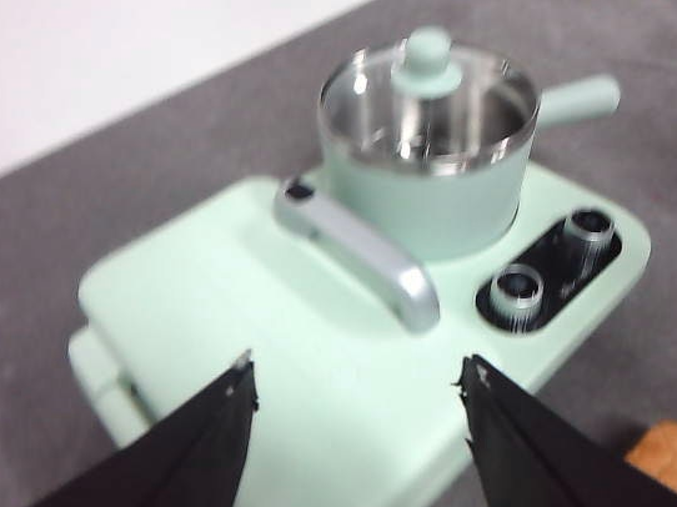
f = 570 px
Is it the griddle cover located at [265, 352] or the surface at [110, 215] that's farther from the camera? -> surface at [110, 215]
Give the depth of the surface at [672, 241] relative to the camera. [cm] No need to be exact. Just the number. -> 48
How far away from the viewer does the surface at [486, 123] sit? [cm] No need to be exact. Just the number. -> 45
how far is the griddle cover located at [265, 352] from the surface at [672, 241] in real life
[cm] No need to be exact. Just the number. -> 37
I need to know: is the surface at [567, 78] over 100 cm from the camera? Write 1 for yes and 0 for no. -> 0
